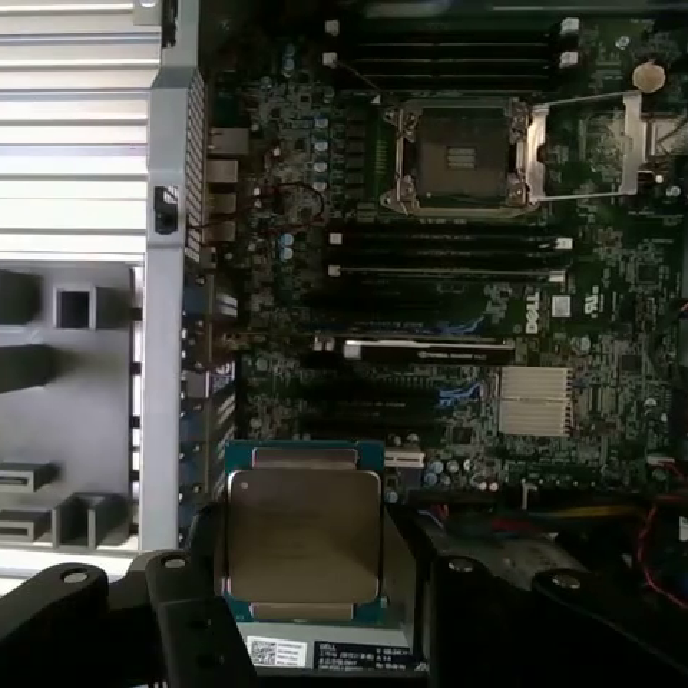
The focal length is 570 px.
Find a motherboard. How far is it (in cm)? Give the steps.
Pixel: (446, 230)
Edge pixels: (214, 258), (681, 258)
Size in pixels = 681 - 214 = 467 px
True size ~ 30.4 cm
Distance from the camera = focal length * true size / size in pixels = 570 * 30.4 / 467 = 37.1 cm
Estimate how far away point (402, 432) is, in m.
0.379
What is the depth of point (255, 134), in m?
0.378
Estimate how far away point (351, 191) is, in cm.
37.1
